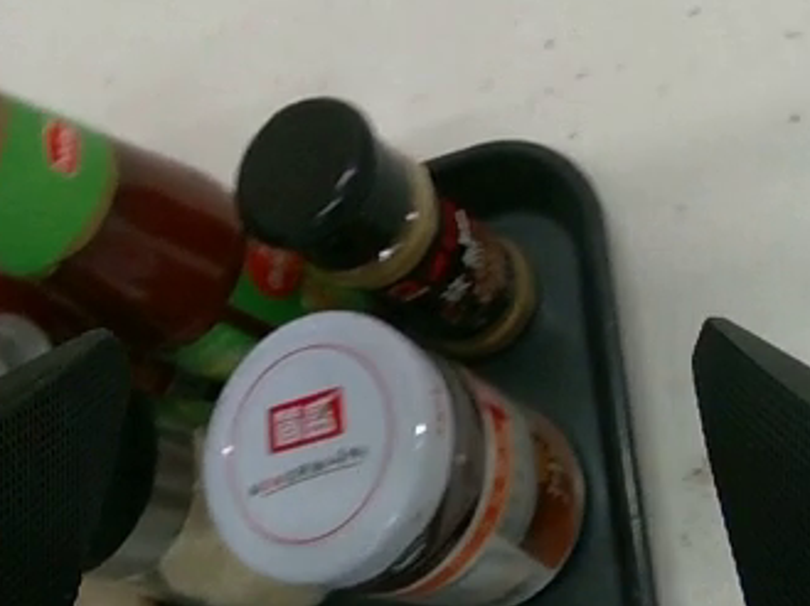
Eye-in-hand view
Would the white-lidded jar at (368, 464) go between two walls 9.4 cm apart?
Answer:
yep
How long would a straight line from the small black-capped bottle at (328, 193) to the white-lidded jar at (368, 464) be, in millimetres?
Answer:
64 mm
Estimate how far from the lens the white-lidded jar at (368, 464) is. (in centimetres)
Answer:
20.7 cm
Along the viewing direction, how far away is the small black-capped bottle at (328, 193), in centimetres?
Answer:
23.1 cm
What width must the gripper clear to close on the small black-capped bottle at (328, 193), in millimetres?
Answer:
36 mm
